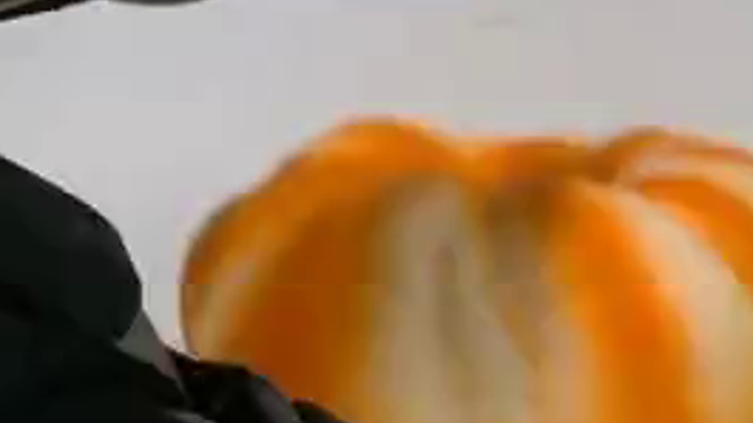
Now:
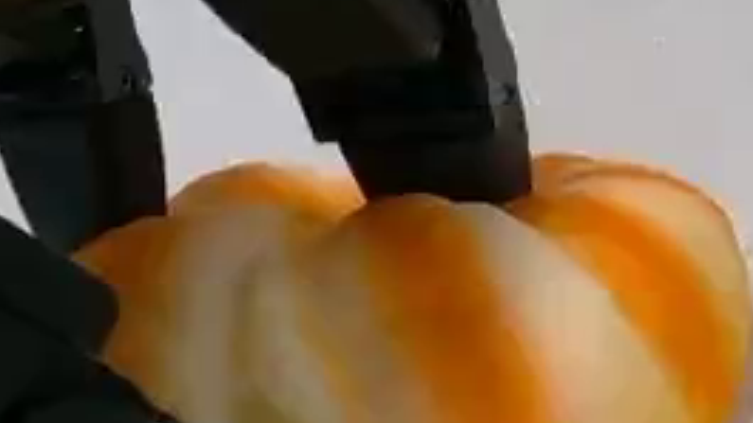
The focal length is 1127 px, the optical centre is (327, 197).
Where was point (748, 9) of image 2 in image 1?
out of view
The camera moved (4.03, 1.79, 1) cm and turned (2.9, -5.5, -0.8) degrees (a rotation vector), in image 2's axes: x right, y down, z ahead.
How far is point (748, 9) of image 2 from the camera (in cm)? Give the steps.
Match in image 1: out of view, so can't triangulate
Estimated depth ≈ 25.0 cm
